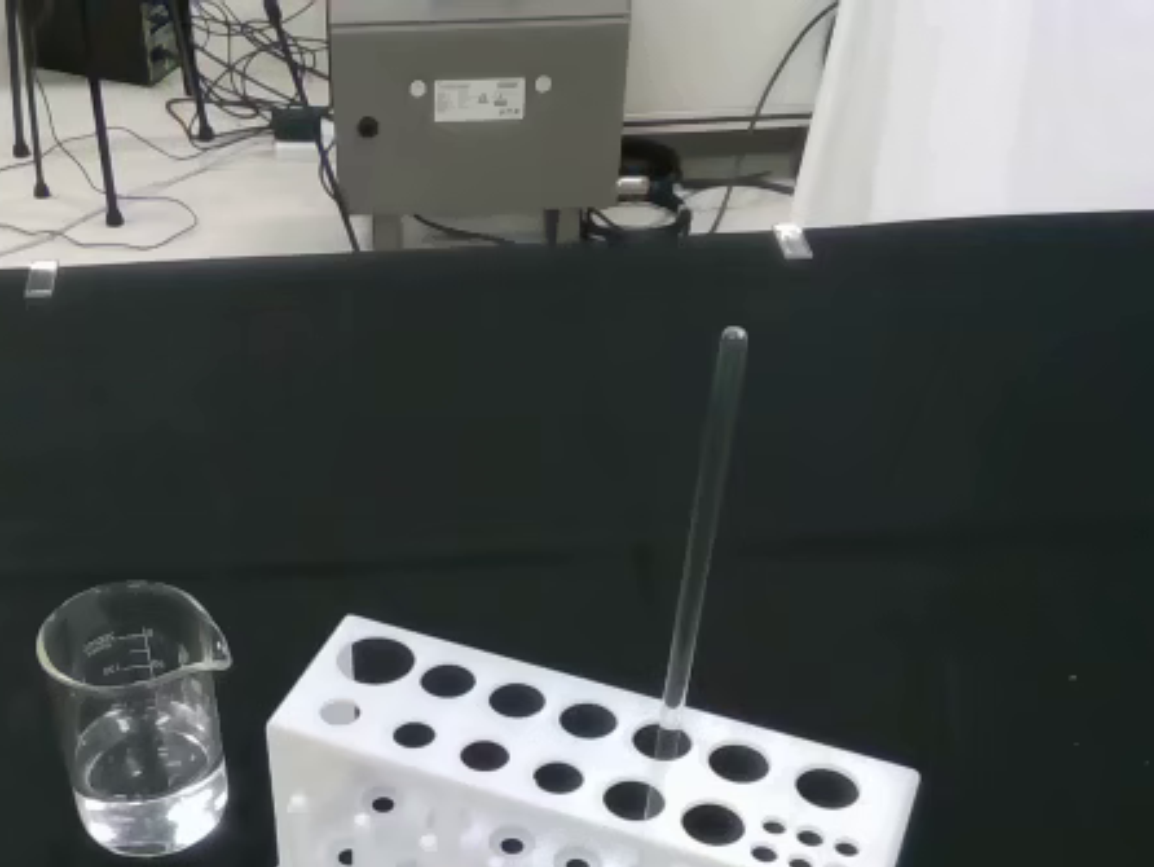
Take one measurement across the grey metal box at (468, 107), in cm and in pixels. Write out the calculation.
True size ~ 43.5 cm
Opposite edges: (335, 107), (622, 107)
Size in the image = 622 - 335 = 287 px
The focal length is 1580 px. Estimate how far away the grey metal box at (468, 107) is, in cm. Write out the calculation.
Distance from the camera = focal length * true size / size in the image = 1580 * 43.5 / 287 = 239.5 cm
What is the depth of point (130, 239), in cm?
270.1
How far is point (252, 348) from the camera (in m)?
0.978
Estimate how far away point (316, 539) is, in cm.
82.7
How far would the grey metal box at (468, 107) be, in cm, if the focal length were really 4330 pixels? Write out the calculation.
Distance from the camera = focal length * true size / size in the image = 4330 * 43.5 / 287 = 656.3 cm
